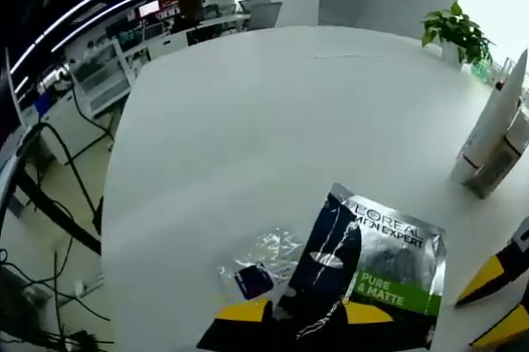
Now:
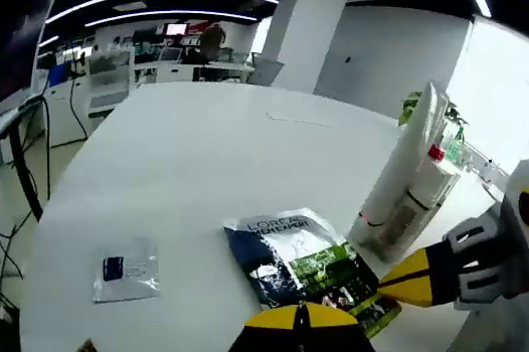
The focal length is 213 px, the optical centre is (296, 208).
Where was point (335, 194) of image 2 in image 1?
[423, 133]
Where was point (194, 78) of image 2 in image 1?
[190, 43]
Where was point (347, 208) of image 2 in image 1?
[438, 147]
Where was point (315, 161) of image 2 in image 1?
[386, 98]
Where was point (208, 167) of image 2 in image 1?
[292, 125]
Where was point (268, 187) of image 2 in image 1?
[366, 136]
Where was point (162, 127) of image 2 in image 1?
[202, 94]
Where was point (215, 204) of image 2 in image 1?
[330, 167]
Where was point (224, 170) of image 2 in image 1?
[312, 125]
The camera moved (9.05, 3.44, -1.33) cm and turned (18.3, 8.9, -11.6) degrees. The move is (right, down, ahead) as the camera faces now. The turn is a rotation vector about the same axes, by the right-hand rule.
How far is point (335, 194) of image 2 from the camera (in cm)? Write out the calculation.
Match in image 1: (423, 133)
Lens distortion: too large to triangulate
Depth ≈ 30.2 cm
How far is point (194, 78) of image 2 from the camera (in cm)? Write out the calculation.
Match in image 1: (190, 43)
Lens distortion: too large to triangulate
Depth ≈ 184.7 cm
